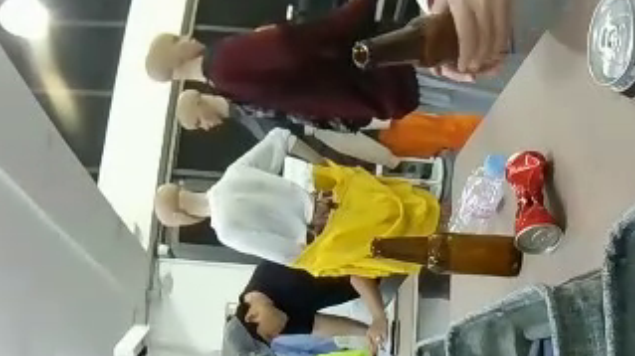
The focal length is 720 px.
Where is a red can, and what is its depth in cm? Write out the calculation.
Position in the image: (536, 233)
Edges: (526, 152), (541, 252)
Size in the image = sqrt((541 - 526)^2 + (252 - 152)^2) = 101 px
True size: about 11.9 cm
Depth = focal length * true size / size in the image = 720 * 11.9 / 101 = 84.8 cm
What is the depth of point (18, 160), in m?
3.25
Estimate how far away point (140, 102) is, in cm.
544.9
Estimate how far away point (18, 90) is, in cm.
320.0
